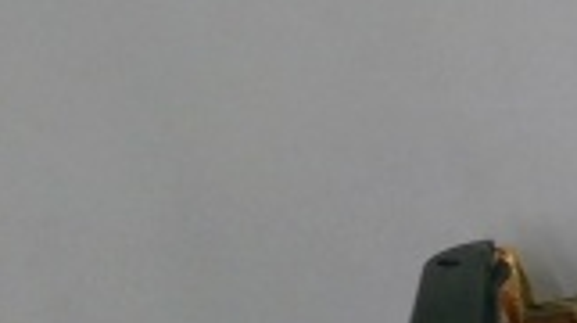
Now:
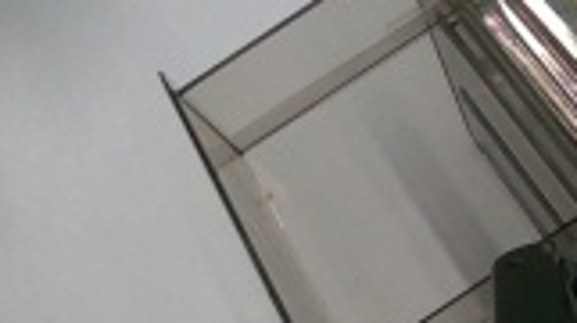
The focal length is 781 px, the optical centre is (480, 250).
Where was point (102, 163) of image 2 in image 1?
out of view
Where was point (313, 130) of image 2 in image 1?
out of view
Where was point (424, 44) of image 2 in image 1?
out of view
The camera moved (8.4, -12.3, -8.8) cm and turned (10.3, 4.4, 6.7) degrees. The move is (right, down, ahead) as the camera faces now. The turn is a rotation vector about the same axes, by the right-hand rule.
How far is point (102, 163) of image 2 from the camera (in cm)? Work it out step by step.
Same point in image 1: out of view, so can't triangulate
Depth ≈ 29.4 cm
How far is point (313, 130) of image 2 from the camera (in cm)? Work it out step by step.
Same point in image 1: out of view, so can't triangulate
Depth ≈ 27.9 cm
